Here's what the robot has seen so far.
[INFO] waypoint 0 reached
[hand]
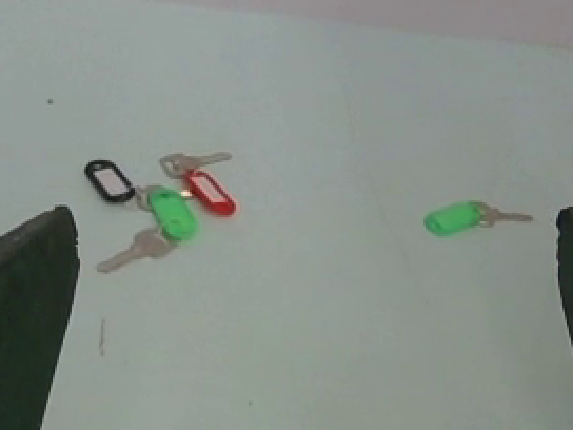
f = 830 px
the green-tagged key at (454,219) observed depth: 59.9 cm
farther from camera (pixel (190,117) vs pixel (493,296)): Pixel (190,117)
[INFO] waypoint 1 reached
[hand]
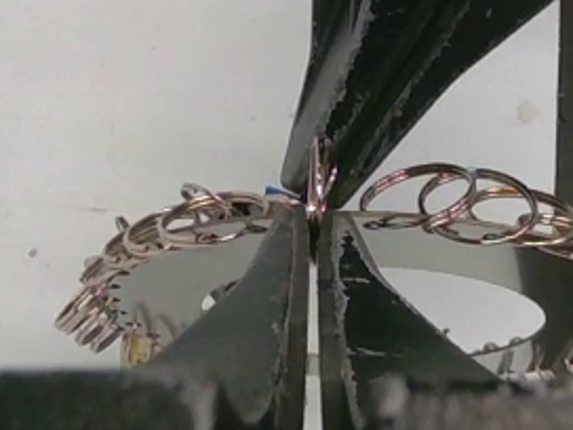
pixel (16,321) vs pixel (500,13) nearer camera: Pixel (500,13)
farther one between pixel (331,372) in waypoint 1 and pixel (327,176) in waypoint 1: Pixel (327,176) in waypoint 1
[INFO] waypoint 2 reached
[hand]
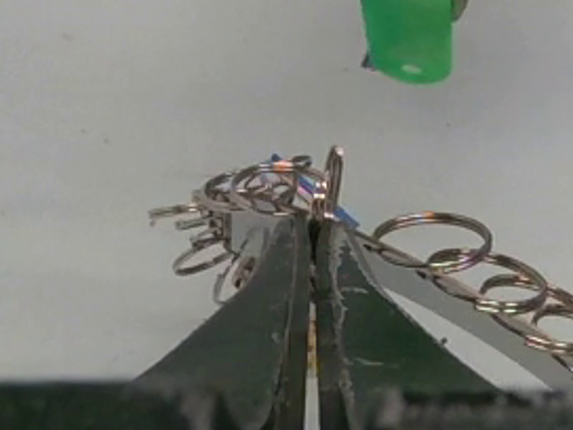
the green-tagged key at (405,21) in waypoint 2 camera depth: 18.6 cm
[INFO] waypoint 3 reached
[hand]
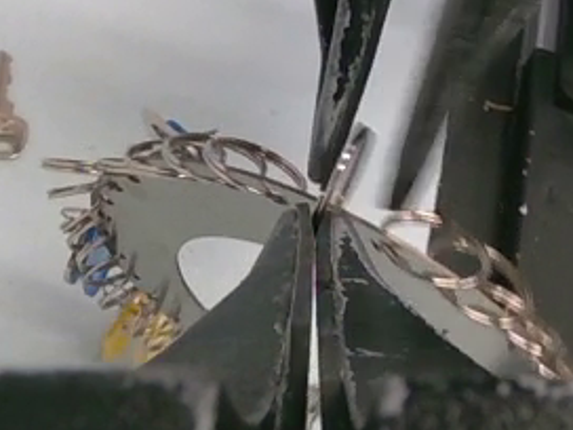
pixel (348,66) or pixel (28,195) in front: Pixel (348,66)
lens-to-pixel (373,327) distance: 9.4 cm
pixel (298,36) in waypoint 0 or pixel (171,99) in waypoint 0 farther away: Pixel (298,36) in waypoint 0
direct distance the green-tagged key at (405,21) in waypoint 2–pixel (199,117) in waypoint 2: 26.6 cm
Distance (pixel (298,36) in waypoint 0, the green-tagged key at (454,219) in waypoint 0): 25.3 cm
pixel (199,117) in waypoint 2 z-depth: 44.2 cm
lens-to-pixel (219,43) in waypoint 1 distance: 44.9 cm
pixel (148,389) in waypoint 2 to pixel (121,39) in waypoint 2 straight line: 45.7 cm
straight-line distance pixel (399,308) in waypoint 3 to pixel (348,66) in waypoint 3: 5.5 cm
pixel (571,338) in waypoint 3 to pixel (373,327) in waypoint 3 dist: 30.4 cm
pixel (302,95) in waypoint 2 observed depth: 43.1 cm
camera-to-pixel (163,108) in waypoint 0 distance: 64.0 cm
